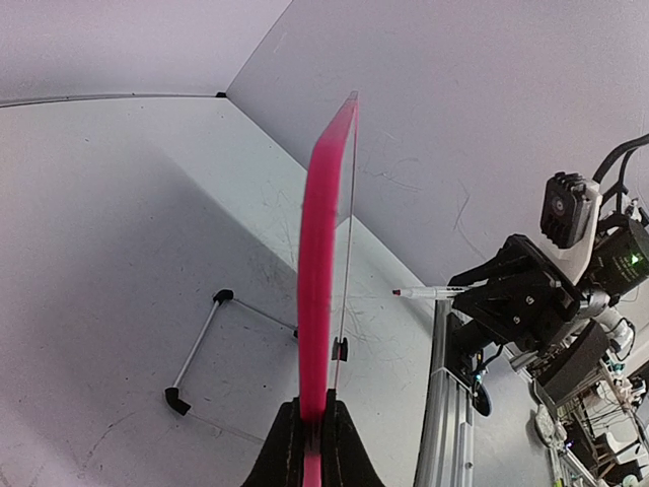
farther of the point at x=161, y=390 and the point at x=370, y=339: the point at x=370, y=339
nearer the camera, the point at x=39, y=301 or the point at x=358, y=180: the point at x=39, y=301
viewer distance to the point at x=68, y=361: 21.3 centimeters
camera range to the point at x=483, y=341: 59.2 centimeters
